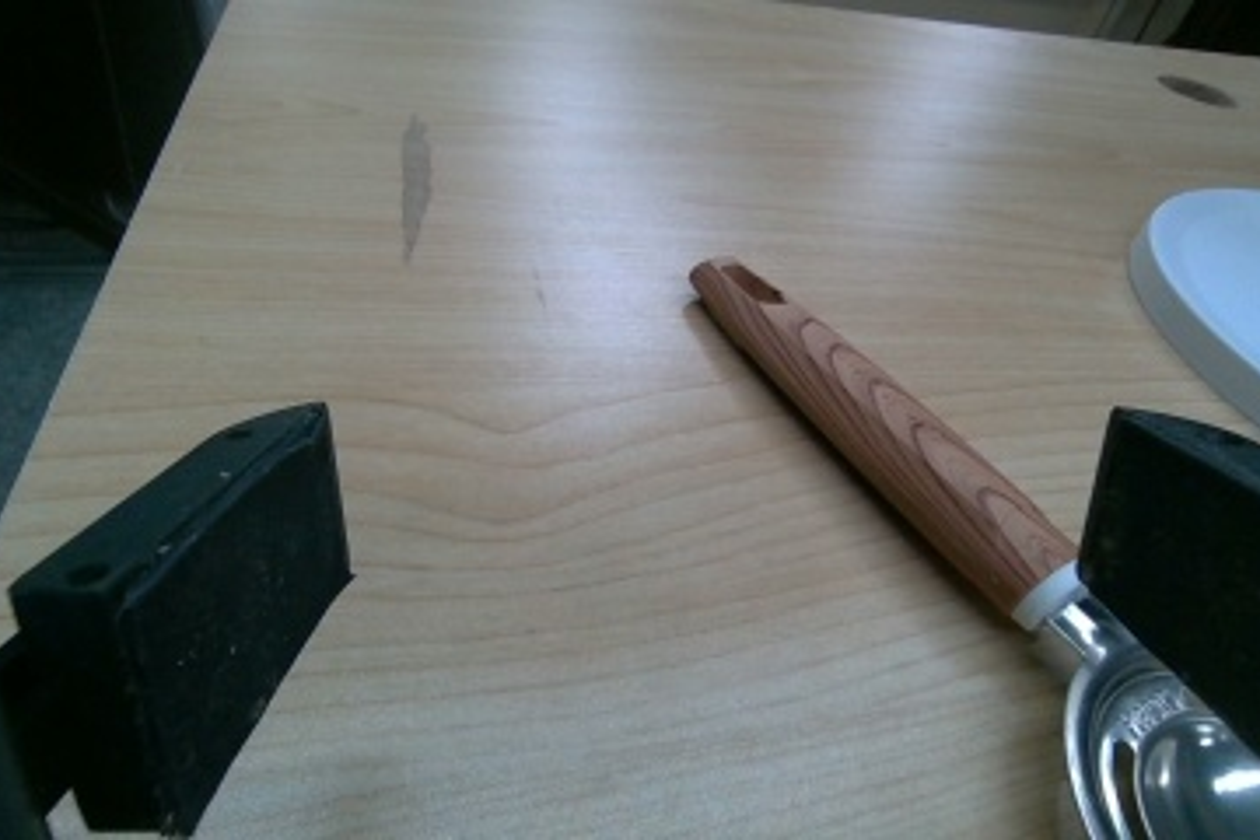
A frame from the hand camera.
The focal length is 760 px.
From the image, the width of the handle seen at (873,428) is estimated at 0.019 m.
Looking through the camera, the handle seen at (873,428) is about 0.167 m away.
